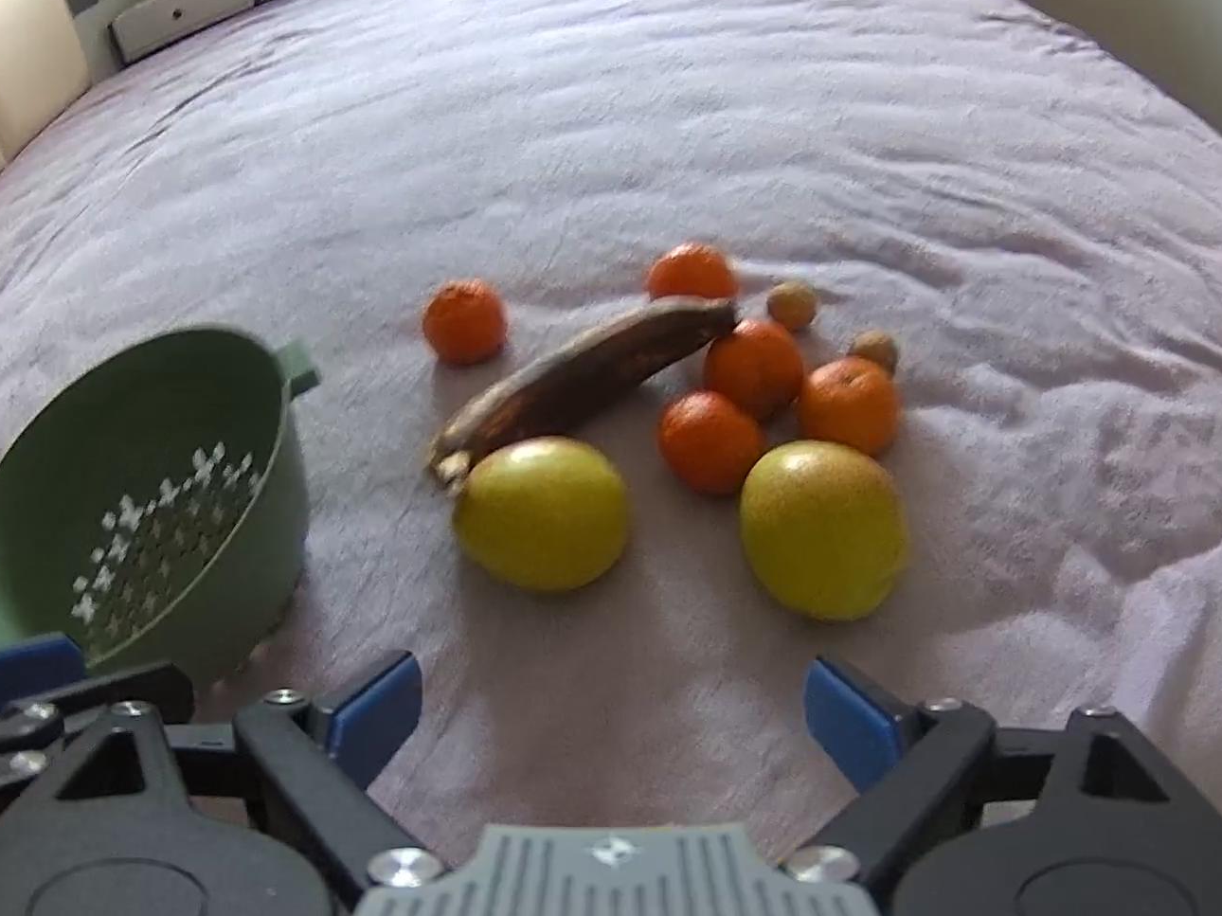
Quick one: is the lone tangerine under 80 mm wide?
yep

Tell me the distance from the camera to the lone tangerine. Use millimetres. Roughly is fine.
Roughly 361 mm from the viewpoint.

